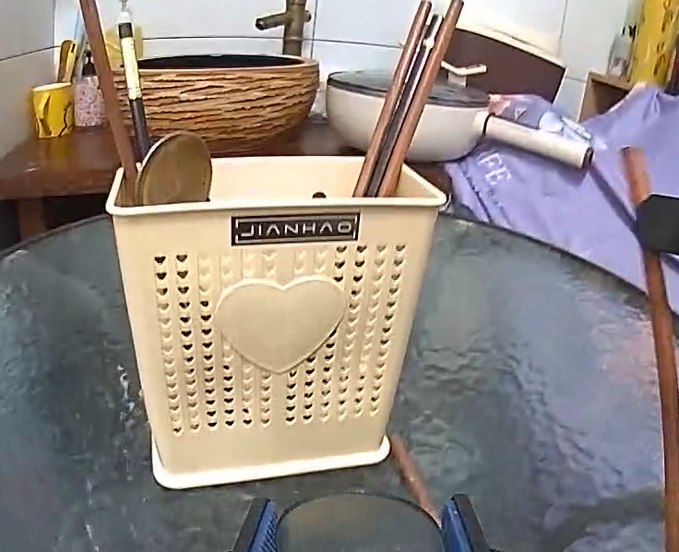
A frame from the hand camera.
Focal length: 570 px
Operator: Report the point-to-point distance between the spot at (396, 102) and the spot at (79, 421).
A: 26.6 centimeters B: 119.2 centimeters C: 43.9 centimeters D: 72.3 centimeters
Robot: A
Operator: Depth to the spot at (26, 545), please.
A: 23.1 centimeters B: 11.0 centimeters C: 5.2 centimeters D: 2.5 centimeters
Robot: A
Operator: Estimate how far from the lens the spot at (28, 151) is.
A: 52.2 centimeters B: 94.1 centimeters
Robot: B
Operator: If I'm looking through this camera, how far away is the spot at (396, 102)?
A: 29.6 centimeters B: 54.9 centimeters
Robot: A
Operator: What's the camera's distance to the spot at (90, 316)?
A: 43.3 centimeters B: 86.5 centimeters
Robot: A
